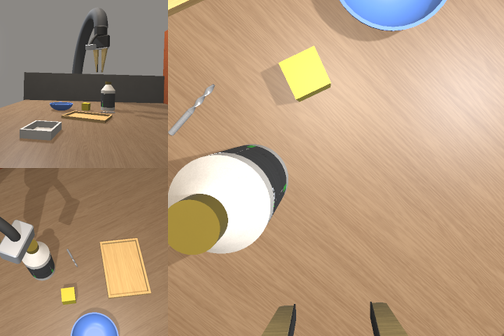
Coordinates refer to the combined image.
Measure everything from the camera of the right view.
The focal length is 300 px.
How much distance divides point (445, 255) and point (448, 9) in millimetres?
240

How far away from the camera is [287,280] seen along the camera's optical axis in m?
0.31

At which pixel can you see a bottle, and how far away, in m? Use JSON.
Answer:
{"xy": [223, 200], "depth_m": 0.171}

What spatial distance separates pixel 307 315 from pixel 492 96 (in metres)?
0.29

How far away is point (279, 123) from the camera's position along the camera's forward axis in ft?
0.92

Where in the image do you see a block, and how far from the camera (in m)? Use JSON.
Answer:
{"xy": [306, 74], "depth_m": 0.244}

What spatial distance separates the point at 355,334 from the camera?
31.9 centimetres

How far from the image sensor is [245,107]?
278 mm

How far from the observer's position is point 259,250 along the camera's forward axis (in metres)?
0.30

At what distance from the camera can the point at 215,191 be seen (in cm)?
17.1

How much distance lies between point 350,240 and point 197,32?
24.5cm

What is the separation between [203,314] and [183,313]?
0.81 inches

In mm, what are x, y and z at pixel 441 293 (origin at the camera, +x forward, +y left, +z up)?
(315, -112, -133)

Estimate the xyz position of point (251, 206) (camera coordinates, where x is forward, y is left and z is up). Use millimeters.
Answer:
(184, 53, -24)

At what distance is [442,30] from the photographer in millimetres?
273

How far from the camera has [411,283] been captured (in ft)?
1.02
